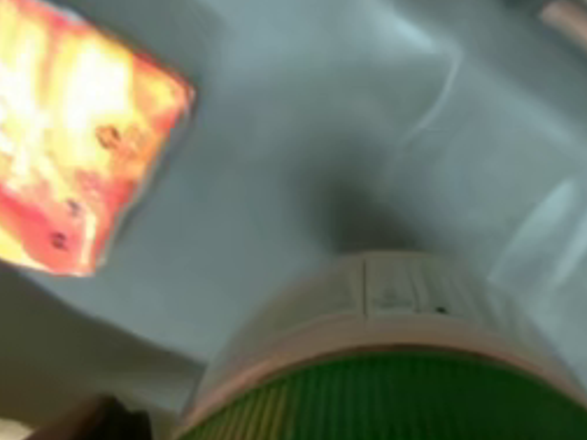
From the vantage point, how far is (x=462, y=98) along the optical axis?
182mm

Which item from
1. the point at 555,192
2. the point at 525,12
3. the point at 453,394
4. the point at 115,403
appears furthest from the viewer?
the point at 555,192

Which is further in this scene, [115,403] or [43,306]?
[43,306]

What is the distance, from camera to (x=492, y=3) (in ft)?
0.55

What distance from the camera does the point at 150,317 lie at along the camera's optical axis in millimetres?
197

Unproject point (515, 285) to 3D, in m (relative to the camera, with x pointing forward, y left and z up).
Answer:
(0.191, -0.058, -0.017)

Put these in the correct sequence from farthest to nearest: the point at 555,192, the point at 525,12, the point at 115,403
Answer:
the point at 555,192, the point at 525,12, the point at 115,403

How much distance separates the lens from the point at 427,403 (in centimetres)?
7.1

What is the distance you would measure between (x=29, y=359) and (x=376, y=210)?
0.308 ft

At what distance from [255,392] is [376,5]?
0.405 feet

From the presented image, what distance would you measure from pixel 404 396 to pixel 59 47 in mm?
119

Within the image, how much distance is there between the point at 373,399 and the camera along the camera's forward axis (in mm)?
71

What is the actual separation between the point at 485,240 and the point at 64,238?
0.10 m

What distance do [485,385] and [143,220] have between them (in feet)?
0.43

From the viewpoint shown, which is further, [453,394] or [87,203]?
[87,203]

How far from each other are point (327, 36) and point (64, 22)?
59 millimetres

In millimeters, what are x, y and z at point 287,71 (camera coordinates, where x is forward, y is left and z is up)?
(184, 1, 36)

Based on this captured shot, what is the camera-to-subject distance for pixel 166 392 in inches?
7.89

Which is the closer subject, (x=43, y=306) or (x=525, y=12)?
(x=525, y=12)

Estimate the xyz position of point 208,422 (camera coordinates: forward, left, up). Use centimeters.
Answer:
(7.9, 0.8, -2.0)

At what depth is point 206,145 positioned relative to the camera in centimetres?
18.9

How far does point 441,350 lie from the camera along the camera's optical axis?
3.15 inches

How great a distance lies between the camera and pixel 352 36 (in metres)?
0.18
